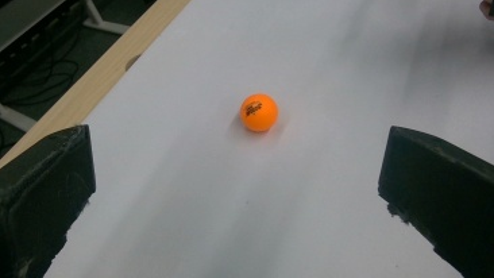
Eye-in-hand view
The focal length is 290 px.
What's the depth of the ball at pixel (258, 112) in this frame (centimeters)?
29.9 centimeters
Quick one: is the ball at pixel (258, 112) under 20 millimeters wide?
no
